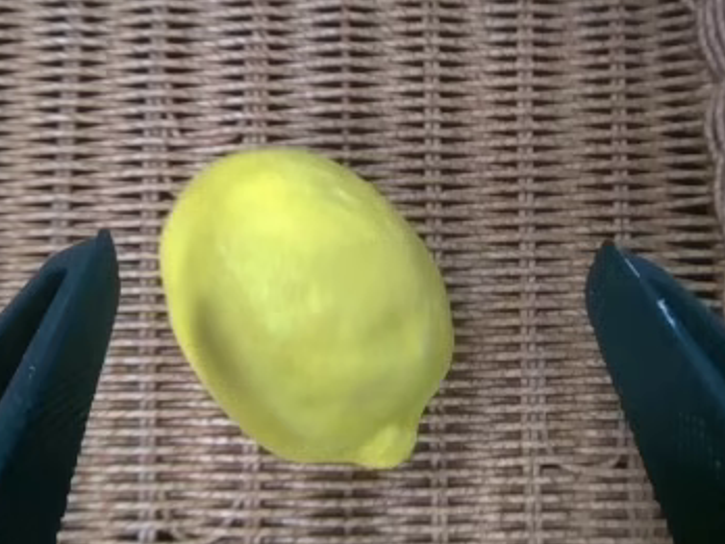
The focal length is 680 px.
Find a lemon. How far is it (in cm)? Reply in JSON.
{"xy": [309, 305], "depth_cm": 14.3}
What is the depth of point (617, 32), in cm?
22.3
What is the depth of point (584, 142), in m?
0.218
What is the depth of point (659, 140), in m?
0.219
